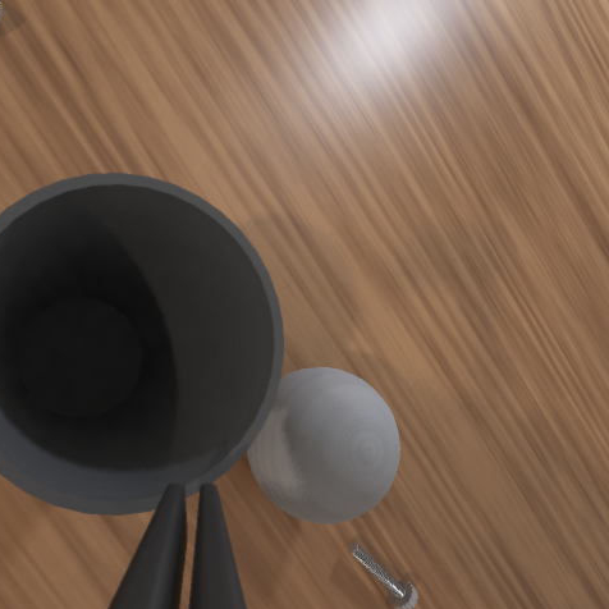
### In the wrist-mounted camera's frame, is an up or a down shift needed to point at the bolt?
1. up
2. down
2.

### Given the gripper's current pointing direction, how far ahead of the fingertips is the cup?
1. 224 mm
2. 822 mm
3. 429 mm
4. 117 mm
4.

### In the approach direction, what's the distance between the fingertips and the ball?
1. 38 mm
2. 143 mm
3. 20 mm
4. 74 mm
4.

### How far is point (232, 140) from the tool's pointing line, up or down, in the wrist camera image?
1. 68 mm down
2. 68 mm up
2.

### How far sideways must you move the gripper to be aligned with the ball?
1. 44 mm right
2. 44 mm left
1.

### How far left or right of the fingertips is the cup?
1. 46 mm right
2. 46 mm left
2.

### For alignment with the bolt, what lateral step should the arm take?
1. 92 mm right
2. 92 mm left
1.

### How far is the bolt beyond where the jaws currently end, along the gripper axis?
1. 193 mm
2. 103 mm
2.

